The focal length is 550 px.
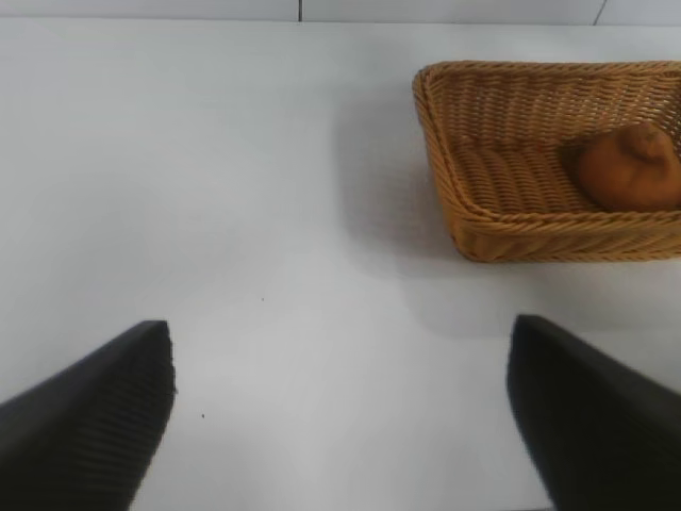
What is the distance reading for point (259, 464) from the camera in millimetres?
352

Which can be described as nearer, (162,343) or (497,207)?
(162,343)

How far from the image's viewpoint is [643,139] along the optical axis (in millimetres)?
464

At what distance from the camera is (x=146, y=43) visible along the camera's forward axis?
2.031ft

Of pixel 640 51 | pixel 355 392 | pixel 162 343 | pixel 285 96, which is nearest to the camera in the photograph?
pixel 162 343

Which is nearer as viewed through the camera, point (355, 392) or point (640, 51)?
point (355, 392)

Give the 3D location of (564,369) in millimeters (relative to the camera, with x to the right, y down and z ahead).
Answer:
(39, 23, 98)

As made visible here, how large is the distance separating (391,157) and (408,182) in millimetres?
37

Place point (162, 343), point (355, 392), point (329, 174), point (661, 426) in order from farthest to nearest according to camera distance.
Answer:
point (329, 174)
point (355, 392)
point (162, 343)
point (661, 426)

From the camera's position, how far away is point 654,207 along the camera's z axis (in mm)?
464

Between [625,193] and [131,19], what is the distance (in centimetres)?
56.1

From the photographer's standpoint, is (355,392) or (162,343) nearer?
(162,343)

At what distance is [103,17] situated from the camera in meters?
0.641

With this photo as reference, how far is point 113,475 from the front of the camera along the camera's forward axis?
0.096m

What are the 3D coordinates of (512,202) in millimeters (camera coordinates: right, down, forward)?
(145, -34, 485)

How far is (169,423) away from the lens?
1.195 feet

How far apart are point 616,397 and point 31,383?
1.283 feet

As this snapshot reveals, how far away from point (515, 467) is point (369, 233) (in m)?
0.213

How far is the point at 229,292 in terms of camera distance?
429 mm

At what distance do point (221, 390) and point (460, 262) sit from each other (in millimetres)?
218

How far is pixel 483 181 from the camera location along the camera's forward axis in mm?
498

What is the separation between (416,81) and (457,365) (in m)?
0.240

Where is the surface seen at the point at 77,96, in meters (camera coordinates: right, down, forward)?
(-0.271, -0.145, 0.555)
